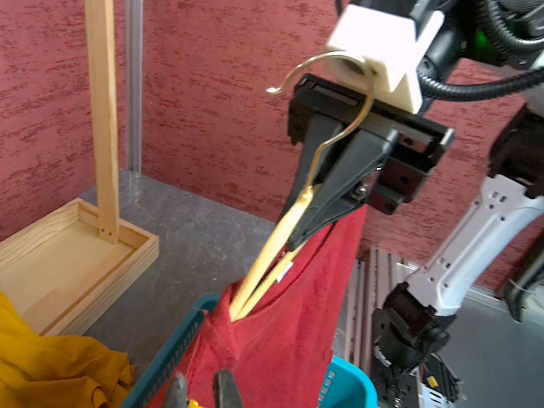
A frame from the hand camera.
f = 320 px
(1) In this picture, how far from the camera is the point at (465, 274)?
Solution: 0.516 m
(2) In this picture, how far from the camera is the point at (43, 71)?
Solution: 0.572 m
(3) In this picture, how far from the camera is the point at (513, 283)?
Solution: 0.850 m
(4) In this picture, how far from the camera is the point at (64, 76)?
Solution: 0.631 m
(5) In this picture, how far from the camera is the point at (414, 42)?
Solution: 0.158 m
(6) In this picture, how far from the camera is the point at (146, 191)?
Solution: 0.885 m
